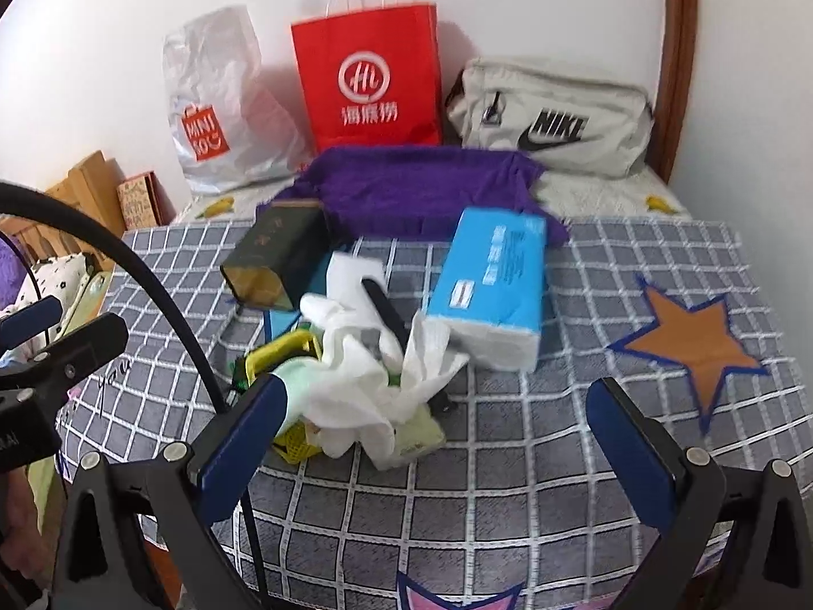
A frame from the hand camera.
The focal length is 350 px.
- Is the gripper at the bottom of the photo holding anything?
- No, its jaws are open and there is nothing held between them.
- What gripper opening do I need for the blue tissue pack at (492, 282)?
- 3.4 inches
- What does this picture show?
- An open gripper faces a grey checked cloth with a cluttered pile of items on it, including crumpled white material, a dark box and a blue and white pack, with a purple cloth and three bags behind.
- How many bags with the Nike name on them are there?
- Just one.
